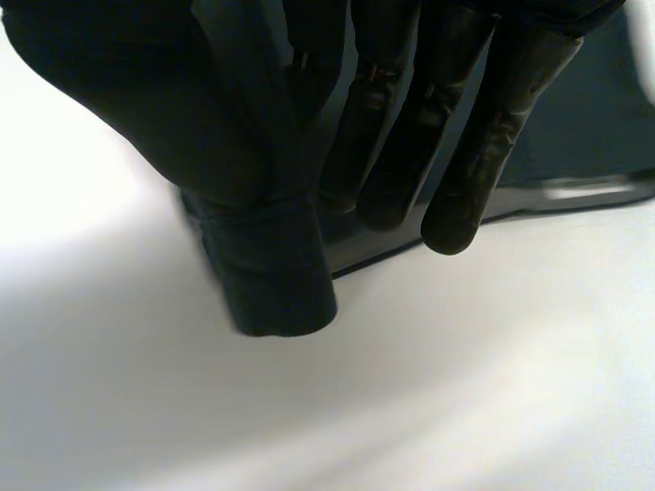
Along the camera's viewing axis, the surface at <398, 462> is 0.258 metres out.
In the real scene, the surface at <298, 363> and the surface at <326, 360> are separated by 0.019 metres, point to point.
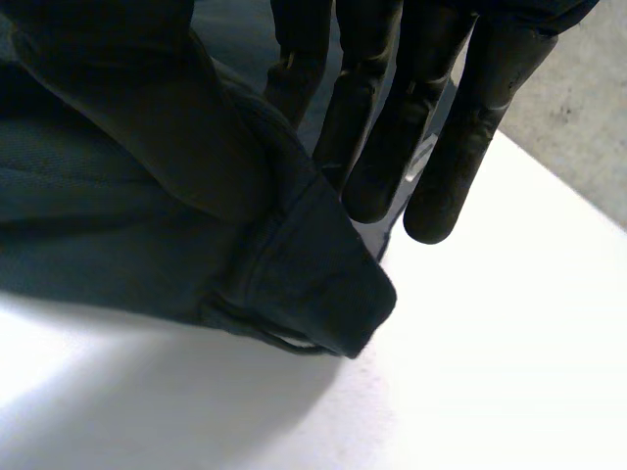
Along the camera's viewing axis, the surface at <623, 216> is 0.555 metres out.
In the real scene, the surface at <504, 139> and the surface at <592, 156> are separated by 0.122 metres, point to point.
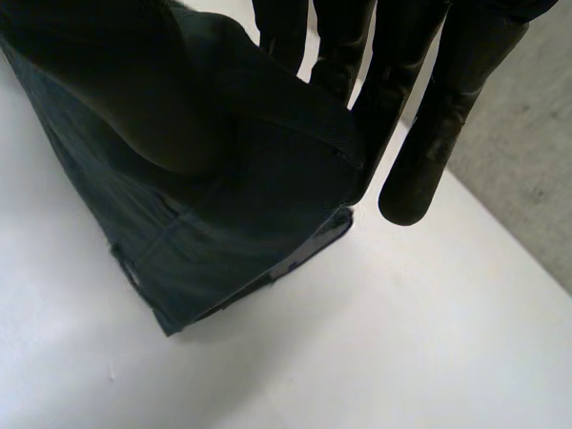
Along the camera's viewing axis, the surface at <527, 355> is 0.446 metres out.
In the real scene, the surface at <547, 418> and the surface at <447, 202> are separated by 0.306 metres, point to point.
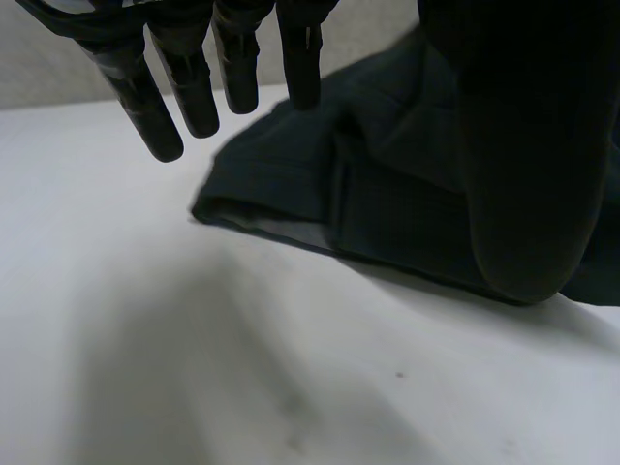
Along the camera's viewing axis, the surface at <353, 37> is 0.857 metres out.
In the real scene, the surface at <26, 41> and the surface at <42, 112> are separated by 0.100 metres, point to point.
